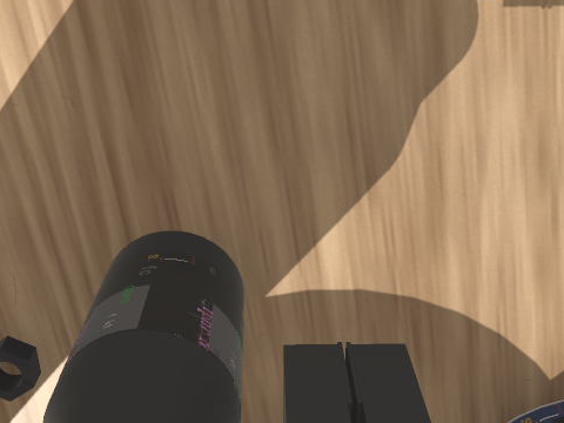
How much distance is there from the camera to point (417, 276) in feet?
0.705

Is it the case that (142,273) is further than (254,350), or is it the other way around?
(254,350)

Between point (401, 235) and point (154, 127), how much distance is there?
0.257 ft

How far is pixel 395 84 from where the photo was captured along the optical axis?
19.4 centimetres

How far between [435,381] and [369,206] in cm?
6.5

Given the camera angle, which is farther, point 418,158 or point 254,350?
point 254,350

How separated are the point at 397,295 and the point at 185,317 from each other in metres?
0.080

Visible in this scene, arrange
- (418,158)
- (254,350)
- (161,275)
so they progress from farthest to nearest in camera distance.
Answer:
1. (254,350)
2. (418,158)
3. (161,275)

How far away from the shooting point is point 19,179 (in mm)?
199

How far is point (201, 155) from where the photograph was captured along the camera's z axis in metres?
0.199

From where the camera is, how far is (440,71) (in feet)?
0.632

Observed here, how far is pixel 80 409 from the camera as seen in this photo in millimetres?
138

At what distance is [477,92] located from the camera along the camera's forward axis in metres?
0.195

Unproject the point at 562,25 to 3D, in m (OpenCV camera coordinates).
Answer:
(0.075, -0.050, 0.189)

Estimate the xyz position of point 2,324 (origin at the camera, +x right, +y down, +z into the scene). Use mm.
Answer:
(-86, 35, 216)

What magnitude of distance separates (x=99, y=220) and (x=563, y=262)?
0.139 metres

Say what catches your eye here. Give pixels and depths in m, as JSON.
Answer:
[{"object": "bottle", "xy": [159, 338], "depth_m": 0.151}, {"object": "nut", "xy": [2, 380], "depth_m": 0.218}]

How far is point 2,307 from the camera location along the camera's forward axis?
214 millimetres
